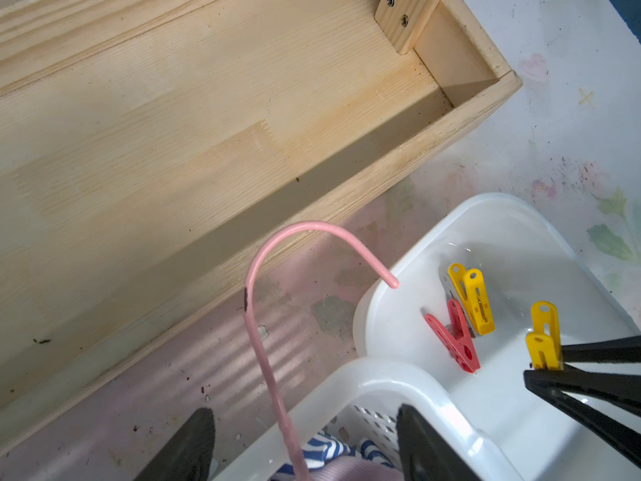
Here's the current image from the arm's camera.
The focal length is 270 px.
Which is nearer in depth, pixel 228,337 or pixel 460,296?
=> Pixel 228,337.
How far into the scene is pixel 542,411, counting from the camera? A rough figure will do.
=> Around 243 mm.
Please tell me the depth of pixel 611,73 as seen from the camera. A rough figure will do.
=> Around 357 mm.
